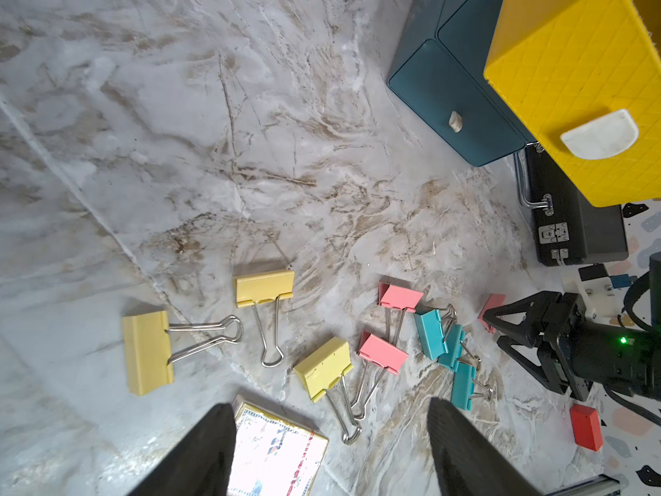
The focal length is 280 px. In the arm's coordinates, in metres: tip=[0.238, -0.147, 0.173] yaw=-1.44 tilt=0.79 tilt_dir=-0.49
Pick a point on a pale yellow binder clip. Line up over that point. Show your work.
Pale yellow binder clip: at (269, 286)
Where the gripper would land: (234, 348)
Error right in the image ~ 0.025 m
Error up in the image ~ 0.049 m
Image right, in the arm's axes = (cos(yaw), sin(yaw)) = (cos(-1.44), sin(-1.44)) = (0.130, -0.991)
Image up, in the arm's axes = (-sin(yaw), cos(yaw)) = (0.991, 0.130)
Move = error right * image right + error up * image up = 0.025 * (0.130, -0.991) + 0.049 * (0.991, 0.130) = (0.052, -0.018) m
New position = tip + move = (0.238, -0.147) + (0.052, -0.018) = (0.290, -0.165) m
Length of the move = sqrt(0.052**2 + (-0.018)**2) = 0.055 m
Already lined up (within 0.02 m)? 0.055 >= 0.02, so no
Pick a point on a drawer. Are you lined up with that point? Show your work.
Drawer: at (432, 83)
Where the gripper would land: (234, 348)
Error right in the image ~ 0.204 m
Error up in the image ~ 0.277 m
Image right, in the arm's axes = (cos(yaw), sin(yaw)) = (cos(-1.44), sin(-1.44)) = (0.130, -0.991)
Image up, in the arm's axes = (-sin(yaw), cos(yaw)) = (0.991, 0.130)
Move = error right * image right + error up * image up = 0.204 * (0.130, -0.991) + 0.277 * (0.991, 0.130) = (0.301, -0.166) m
New position = tip + move = (0.238, -0.147) + (0.301, -0.166) = (0.539, -0.313) m
Length of the move = sqrt(0.301**2 + (-0.166)**2) = 0.344 m
Lined up (within 0.02 m)? 0.344 >= 0.02, so no
